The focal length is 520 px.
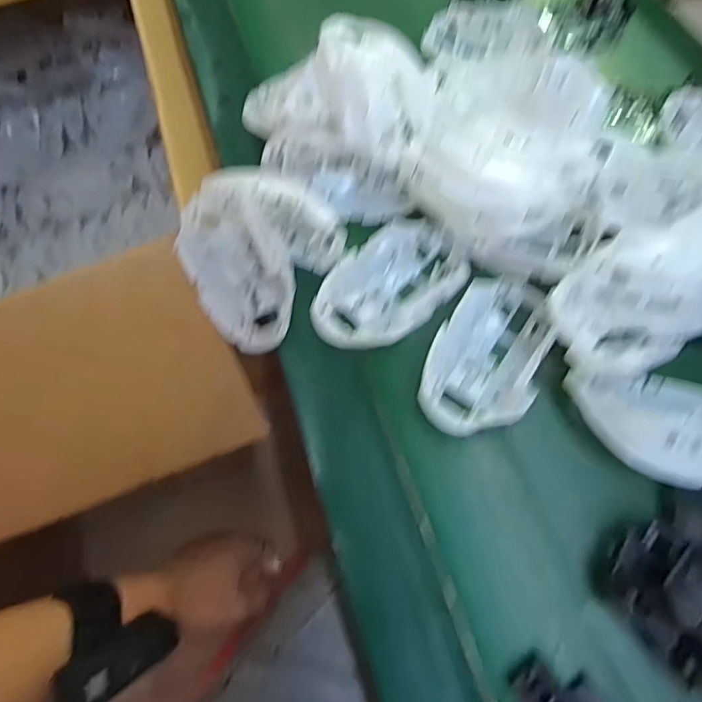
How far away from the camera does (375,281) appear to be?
37.2 centimetres

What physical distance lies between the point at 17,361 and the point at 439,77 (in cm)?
37.7

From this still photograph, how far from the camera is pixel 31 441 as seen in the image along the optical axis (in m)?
0.437

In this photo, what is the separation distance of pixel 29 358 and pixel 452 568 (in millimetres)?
321

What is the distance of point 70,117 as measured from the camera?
0.660 m

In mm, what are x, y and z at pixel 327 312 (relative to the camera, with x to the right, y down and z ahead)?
(-14, -29, 348)

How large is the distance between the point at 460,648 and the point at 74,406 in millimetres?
316

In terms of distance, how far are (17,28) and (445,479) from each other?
755mm

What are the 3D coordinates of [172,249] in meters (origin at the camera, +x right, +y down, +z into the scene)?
(-0.125, -0.075, 0.368)

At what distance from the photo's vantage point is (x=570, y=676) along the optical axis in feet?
1.015

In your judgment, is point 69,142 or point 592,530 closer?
point 592,530

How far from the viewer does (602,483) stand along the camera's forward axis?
33.1cm

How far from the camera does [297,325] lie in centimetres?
36.7

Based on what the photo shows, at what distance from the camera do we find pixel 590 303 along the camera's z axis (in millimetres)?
315

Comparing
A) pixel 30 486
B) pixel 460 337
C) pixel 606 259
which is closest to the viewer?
pixel 606 259

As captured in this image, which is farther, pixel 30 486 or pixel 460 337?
pixel 30 486

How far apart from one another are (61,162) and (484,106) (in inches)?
21.80

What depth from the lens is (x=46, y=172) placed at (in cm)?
63.5

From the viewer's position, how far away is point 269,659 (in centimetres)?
48.7

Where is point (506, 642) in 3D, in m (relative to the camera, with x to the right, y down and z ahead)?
(0.089, 0.157, 0.319)

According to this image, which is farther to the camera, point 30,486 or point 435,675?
point 30,486

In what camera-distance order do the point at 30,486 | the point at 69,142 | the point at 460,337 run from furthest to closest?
the point at 69,142, the point at 30,486, the point at 460,337

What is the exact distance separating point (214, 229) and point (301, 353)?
11.2 cm
